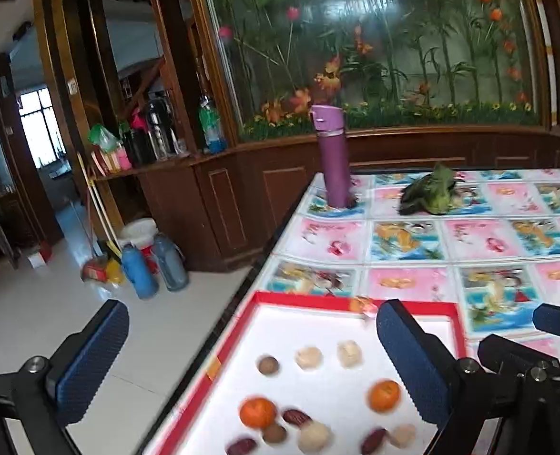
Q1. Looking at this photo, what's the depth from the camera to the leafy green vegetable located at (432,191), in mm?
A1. 496

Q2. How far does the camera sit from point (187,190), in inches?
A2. 60.5

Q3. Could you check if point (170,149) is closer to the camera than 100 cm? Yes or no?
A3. no

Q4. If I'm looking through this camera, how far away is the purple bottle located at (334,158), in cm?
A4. 58.7

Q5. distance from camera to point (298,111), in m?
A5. 1.391

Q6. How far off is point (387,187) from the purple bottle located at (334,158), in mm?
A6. 178

